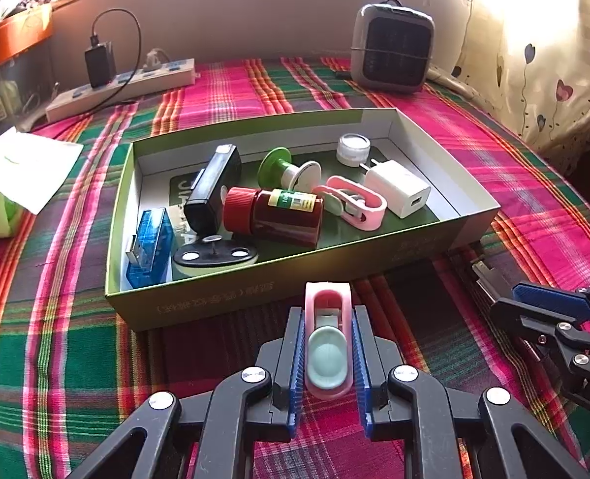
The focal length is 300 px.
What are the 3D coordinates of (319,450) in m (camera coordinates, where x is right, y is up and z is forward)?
(0.009, -0.094, 0.111)

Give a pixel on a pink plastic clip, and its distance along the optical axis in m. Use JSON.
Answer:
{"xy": [357, 203], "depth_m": 0.192}

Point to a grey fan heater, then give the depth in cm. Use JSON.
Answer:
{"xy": [391, 45], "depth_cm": 34.8}

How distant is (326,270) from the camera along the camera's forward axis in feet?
0.51

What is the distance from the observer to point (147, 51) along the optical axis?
470 millimetres

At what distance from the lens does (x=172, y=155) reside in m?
0.23

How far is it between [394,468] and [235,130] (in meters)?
0.25

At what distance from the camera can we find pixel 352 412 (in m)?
0.12

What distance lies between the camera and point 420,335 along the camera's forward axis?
0.15 meters

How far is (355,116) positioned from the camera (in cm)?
25.9

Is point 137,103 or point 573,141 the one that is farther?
point 573,141

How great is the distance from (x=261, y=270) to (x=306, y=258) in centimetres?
2.2

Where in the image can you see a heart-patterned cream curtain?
(562,65)

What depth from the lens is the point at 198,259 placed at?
0.494 ft

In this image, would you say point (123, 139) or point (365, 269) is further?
point (123, 139)

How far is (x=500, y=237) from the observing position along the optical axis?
0.667 ft

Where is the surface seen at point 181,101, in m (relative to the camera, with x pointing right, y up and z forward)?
(-0.153, 0.180, 0.349)

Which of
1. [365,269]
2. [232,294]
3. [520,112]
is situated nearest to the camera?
[232,294]

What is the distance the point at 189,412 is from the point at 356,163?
0.736 ft

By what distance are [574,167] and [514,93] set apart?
0.47 meters

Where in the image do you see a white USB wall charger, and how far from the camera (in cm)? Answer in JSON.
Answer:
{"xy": [398, 189], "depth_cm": 20.0}

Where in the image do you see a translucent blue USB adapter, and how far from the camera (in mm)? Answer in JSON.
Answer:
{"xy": [147, 247], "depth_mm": 156}
